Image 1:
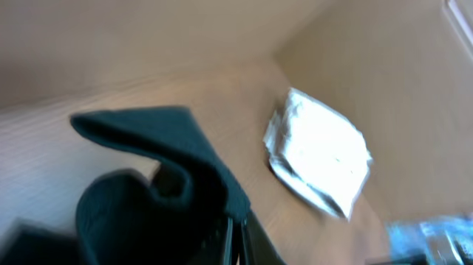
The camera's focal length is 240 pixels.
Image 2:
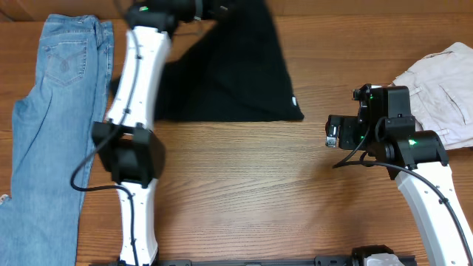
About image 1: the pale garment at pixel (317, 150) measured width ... 30.8 centimeters
